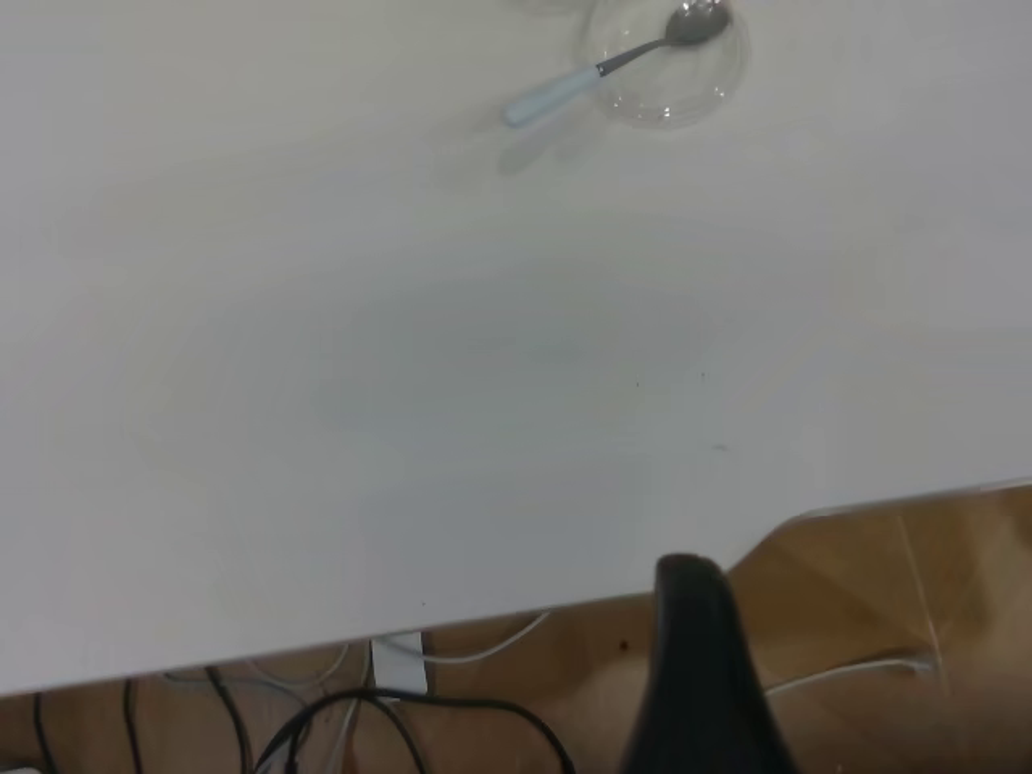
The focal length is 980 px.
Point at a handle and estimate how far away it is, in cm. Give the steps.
Position in the image: (557, 92)
Edges: (504, 120), (597, 69)
Apparent size = √((597 − 504)² + (120 − 69)²) = 106 px
Actual size ≈ 5.7 cm
Depth = focal length × actual size ÷ apparent size = 980 × 5.7 ÷ 106 = 52.7 cm
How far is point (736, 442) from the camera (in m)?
0.461
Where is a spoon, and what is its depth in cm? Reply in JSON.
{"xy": [697, 23], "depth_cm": 53.0}
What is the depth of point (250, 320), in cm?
49.3
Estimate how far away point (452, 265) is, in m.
0.497
